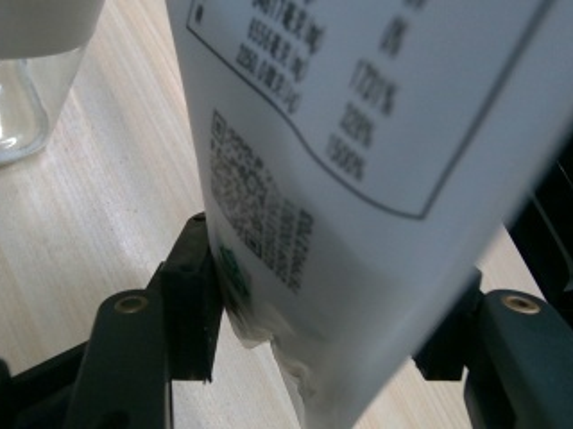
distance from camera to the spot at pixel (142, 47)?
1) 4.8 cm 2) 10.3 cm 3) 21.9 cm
3
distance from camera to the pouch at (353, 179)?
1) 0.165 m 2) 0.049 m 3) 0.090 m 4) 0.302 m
2
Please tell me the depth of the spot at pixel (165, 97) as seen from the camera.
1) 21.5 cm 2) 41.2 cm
1
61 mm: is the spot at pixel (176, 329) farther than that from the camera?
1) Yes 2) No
1
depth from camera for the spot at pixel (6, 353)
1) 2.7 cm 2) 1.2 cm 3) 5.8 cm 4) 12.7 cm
4
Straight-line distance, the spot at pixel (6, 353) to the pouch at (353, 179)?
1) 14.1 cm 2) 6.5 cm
1
